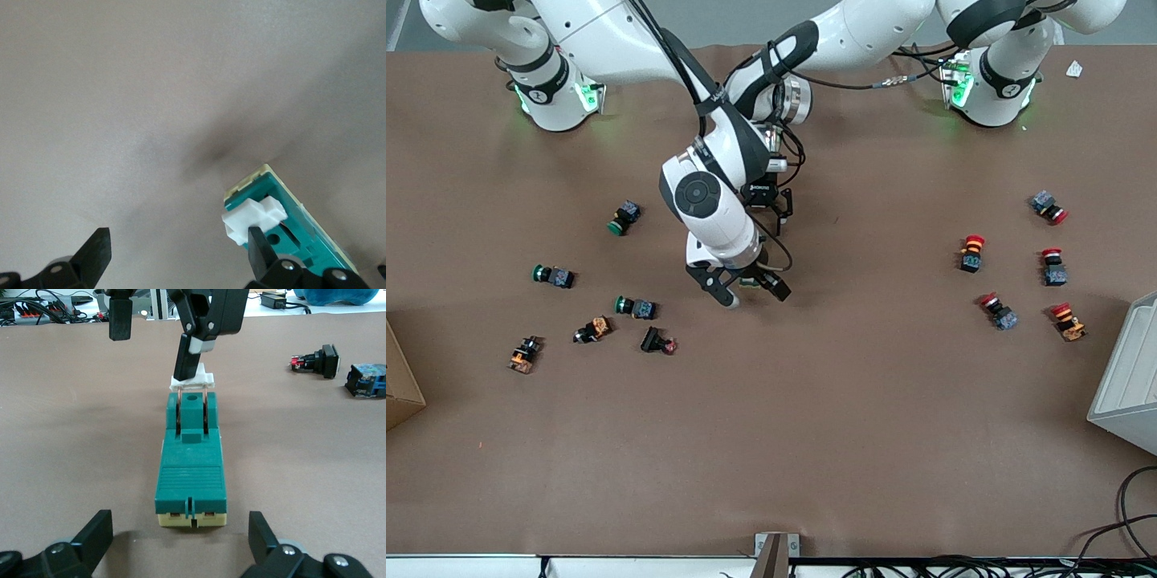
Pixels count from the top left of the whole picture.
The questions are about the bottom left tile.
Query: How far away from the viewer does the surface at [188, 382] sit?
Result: 212 mm.
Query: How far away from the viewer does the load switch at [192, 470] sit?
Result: 150 mm.
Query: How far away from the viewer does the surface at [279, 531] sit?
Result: 148 mm.
